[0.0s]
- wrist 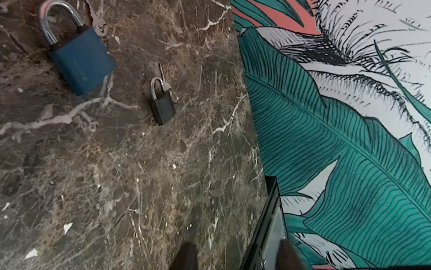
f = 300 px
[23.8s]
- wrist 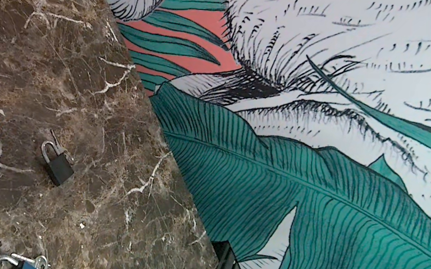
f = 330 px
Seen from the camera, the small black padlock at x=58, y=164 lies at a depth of 35.8 cm.
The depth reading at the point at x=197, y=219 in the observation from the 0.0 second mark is 42.1 cm.
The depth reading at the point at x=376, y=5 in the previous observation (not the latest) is 55.1 cm.
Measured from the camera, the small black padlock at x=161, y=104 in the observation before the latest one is 34.2 cm away.
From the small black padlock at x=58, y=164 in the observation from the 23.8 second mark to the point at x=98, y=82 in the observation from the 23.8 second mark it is 19.2 cm.
